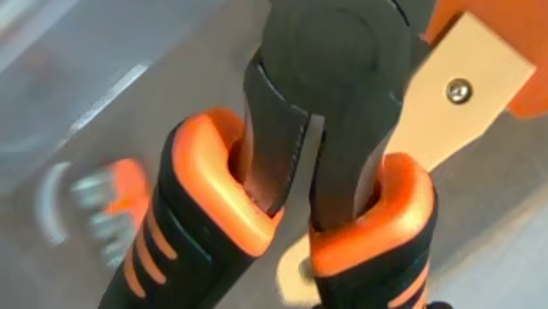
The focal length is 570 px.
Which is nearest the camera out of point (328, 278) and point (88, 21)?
Of point (328, 278) and point (88, 21), the shallower in depth is point (328, 278).
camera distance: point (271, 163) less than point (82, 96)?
yes
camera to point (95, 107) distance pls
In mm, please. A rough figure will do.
Relative to the camera, point (95, 107) sits at a depth of 283 millimetres.
